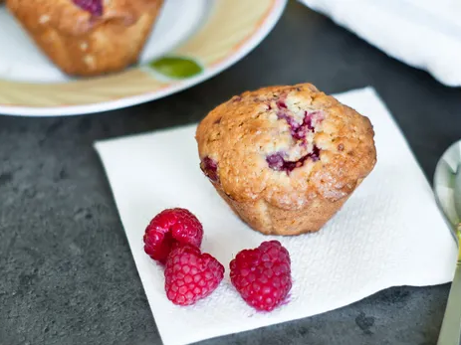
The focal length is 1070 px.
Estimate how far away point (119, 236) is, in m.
0.408
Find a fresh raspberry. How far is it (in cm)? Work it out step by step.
Pixel: (262, 274)
Endpoints: (261, 309), (265, 242)
Span in pixels = sqrt((265 - 261)^2 + (309 - 242)^2) = 67 px
Physical span: about 2.3 cm
Depth = focal length * physical span / span in pixels = 1070 * 2.3 / 67 = 36.7 cm
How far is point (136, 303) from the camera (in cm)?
38.4
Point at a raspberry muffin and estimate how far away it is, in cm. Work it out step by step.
Pixel: (286, 157)
Endpoints: (198, 151), (375, 159)
Span in pixels = sqrt((375 - 198)^2 + (159 - 151)^2) = 177 px
Physical span: about 6.4 cm
Depth = focal length * physical span / span in pixels = 1070 * 6.4 / 177 = 38.7 cm
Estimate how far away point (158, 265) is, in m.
0.388
